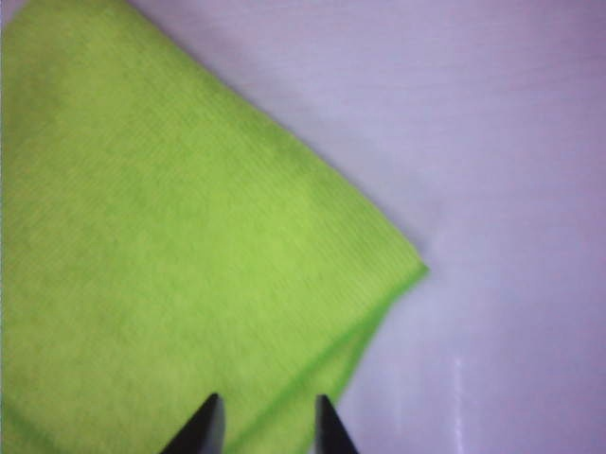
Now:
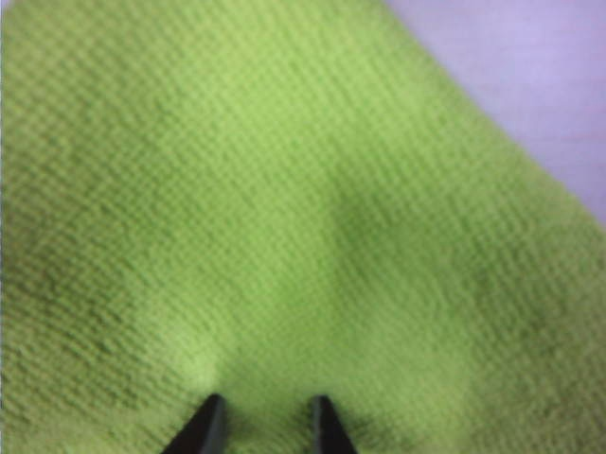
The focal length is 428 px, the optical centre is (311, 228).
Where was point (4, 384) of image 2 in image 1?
out of view
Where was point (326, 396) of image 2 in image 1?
on the gripper
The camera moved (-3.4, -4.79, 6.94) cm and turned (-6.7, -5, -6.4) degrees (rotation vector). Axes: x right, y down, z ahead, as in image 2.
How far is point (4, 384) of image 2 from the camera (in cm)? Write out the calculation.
In image 1: out of view, so can't triangulate
Depth by eye: about 9.3 cm
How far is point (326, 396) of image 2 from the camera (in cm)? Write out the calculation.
In image 1: it moves with the camera, so can't triangulate
Depth by eye: about 9.3 cm
